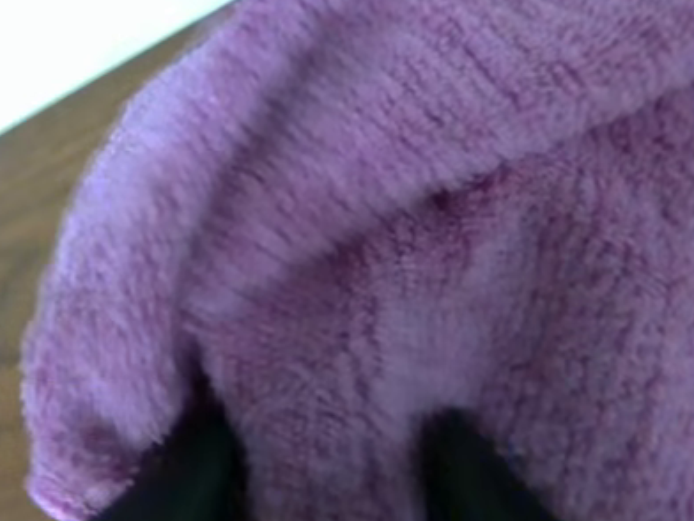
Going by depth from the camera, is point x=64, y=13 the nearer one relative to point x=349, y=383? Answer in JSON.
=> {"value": false}
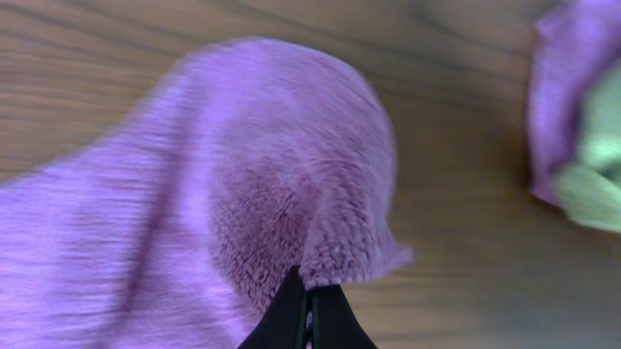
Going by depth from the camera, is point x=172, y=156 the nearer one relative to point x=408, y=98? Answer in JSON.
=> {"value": true}
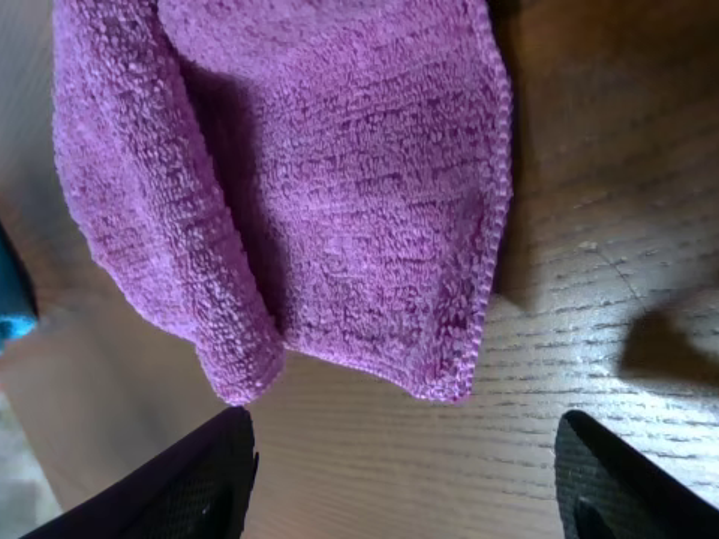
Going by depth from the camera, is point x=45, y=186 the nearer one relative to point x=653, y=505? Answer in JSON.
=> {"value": false}
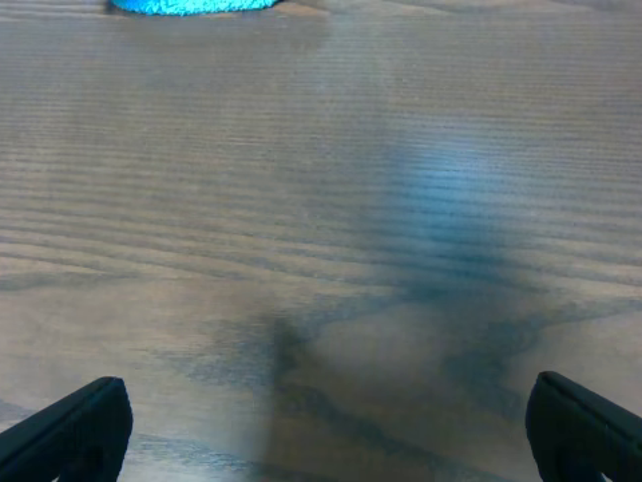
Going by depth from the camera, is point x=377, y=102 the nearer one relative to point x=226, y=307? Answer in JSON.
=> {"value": false}
